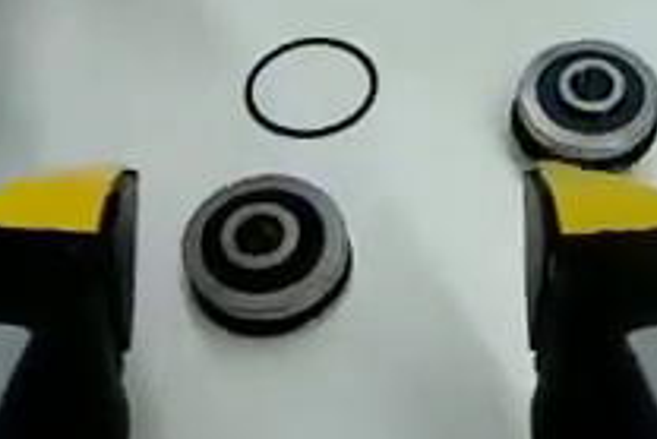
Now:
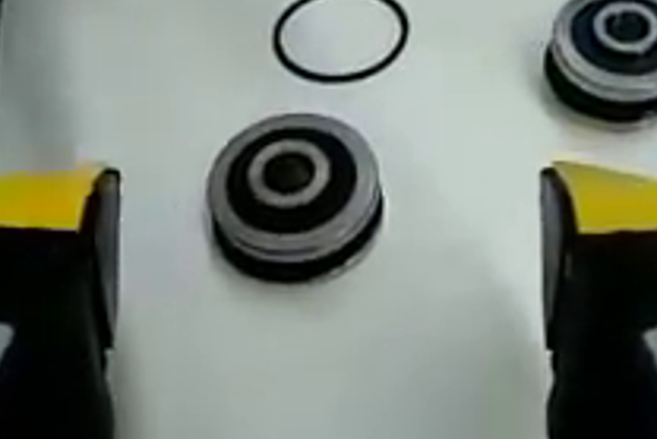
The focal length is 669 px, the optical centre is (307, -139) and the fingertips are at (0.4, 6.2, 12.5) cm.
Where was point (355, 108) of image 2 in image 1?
[324, 166]
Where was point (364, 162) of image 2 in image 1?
[333, 223]
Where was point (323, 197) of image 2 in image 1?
[293, 259]
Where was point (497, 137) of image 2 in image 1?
[465, 191]
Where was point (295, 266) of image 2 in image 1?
[268, 323]
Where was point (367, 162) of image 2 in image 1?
[336, 223]
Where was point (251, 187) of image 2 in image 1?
[224, 250]
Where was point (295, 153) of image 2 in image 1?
[265, 215]
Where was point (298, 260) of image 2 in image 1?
[271, 317]
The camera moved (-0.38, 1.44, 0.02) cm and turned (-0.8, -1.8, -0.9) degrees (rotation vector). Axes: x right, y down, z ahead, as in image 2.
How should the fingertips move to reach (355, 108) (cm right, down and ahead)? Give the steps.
Match in image 1: (324, 166)
Lens distortion: too large to triangulate
Depth by eye ≈ 18.2 cm
Right of the camera ≈ 1.4 cm
Down from the camera ≈ 7.1 cm
From the fingertips = (right, down, depth) − fingertips = (1.4, 7.1, 18.2) − (0.4, 6.2, 12.5) = (1.0, 0.9, 5.7) cm
Between the fingers? no
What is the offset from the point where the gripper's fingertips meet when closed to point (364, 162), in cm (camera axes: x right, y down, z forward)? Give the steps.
Match in image 1: (333, 223)
Lens distortion: too large to triangulate
Depth by eye ≈ 14.6 cm
Right of the camera ≈ 1.3 cm
Down from the camera ≈ 7.1 cm
From the fingertips = (right, down, depth) − fingertips = (1.3, 7.1, 14.6) − (0.4, 6.2, 12.5) = (0.9, 0.9, 2.1) cm
Between the fingers? no
